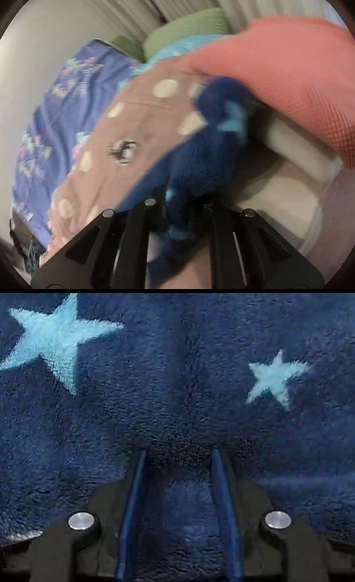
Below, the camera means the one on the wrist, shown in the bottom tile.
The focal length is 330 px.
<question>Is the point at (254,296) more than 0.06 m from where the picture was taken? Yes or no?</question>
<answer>yes</answer>
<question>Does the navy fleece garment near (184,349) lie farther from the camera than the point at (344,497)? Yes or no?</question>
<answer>yes</answer>
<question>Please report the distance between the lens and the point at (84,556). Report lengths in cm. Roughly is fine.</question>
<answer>7 cm</answer>
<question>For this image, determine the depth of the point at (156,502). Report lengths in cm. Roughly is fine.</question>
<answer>10 cm</answer>
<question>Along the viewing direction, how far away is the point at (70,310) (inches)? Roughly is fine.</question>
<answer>5 in</answer>
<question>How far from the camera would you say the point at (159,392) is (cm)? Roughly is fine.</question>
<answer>11 cm</answer>
